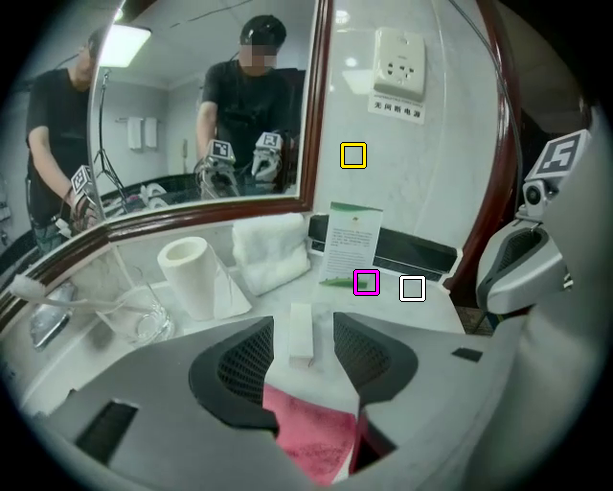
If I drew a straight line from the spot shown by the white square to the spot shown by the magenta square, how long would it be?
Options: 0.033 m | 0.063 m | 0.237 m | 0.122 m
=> 0.122 m
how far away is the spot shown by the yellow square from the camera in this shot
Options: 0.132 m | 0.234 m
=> 0.234 m
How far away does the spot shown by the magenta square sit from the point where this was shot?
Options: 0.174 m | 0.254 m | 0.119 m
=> 0.254 m
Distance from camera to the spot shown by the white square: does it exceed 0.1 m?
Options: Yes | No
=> Yes
